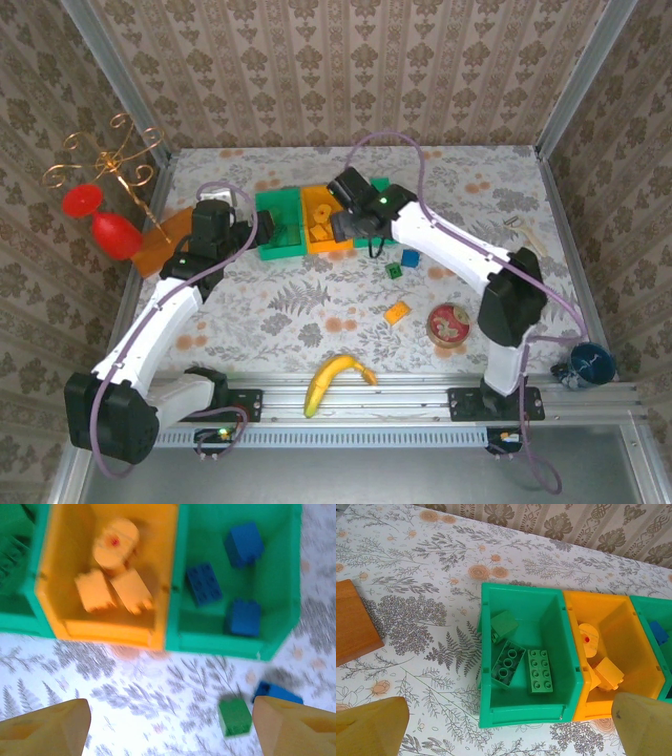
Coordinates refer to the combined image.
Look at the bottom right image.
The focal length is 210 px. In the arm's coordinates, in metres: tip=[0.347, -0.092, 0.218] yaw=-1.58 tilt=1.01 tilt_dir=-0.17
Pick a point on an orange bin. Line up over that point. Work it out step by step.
Orange bin: at (598, 602)
Spot straight below the gripper: (472, 735)
Offset right in the picture: about 0.181 m
Offset up in the picture: about 0.187 m
Picture right, in the arm's axes = (cos(yaw), sin(yaw)) = (cos(-1.58), sin(-1.58)) = (-0.009, -1.000)
Picture up, in the arm's axes = (-sin(yaw), cos(yaw)) = (1.000, -0.009)
Move = offset right * picture right + offset up * picture up = 0.181 * (-0.009, -1.000) + 0.187 * (1.000, -0.009) = (0.185, -0.183) m
Goal = tip + move = (0.347, -0.092) + (0.185, -0.183) = (0.532, -0.275) m
Distance to move = sqrt(0.185^2 + (-0.183)^2) = 0.260 m
Lined up before the move (within 0.02 m)? 0.260 >= 0.02, so no
